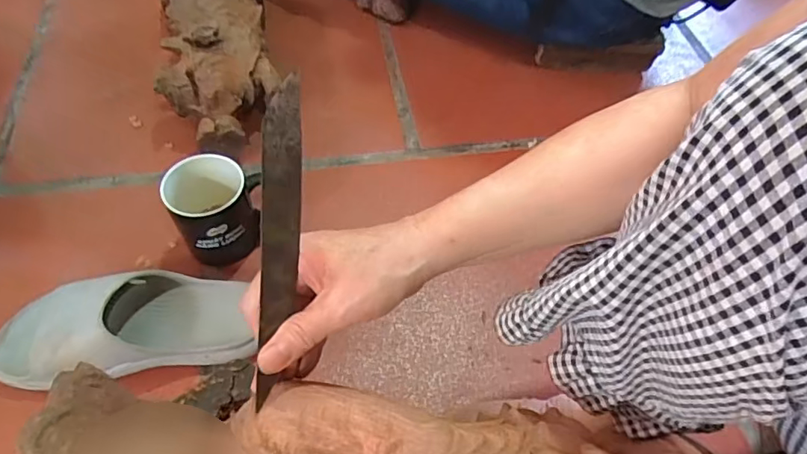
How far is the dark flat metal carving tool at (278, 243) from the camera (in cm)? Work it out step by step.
Edge pixels: (283, 82), (276, 382)
Real size across the view ≈ 16.7 cm
Size in the image = √((283 - 276)² + (382 - 82)²) = 300 px
Focal length ≈ 530 px
Distance from the camera = focal length × real size / size in the image = 530 × 16.7 / 300 = 29.5 cm
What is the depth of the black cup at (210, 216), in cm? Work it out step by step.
Edge pixels: (210, 153), (210, 266)
Real size across the view ≈ 11.8 cm
Size in the image = 266 - 153 = 113 px
Distance from the camera = focal length × real size / size in the image = 530 × 11.8 / 113 = 55.3 cm
